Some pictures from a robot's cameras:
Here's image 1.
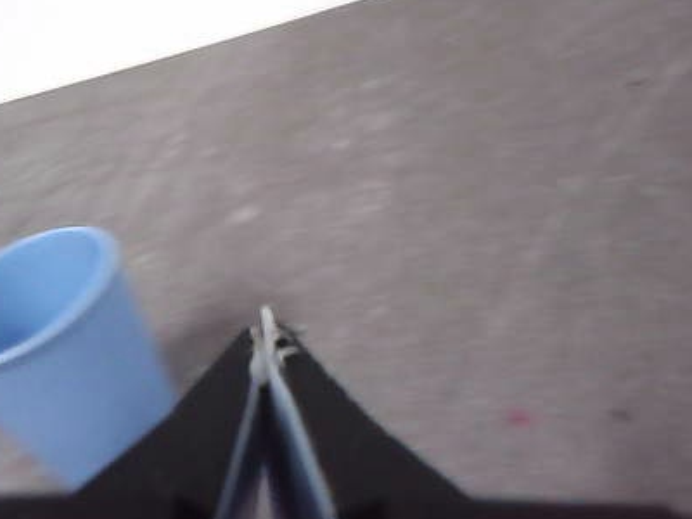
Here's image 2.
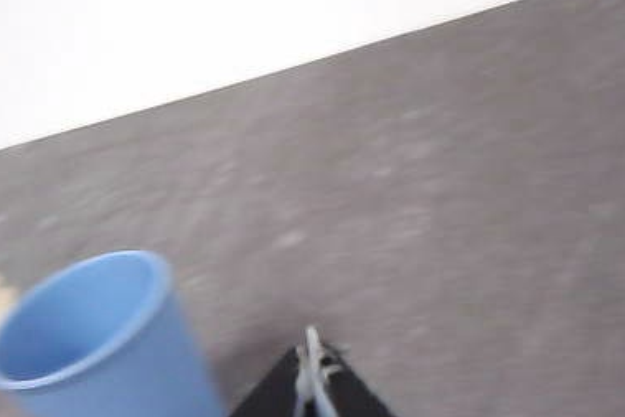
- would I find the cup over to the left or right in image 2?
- left
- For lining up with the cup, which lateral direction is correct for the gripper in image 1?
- left
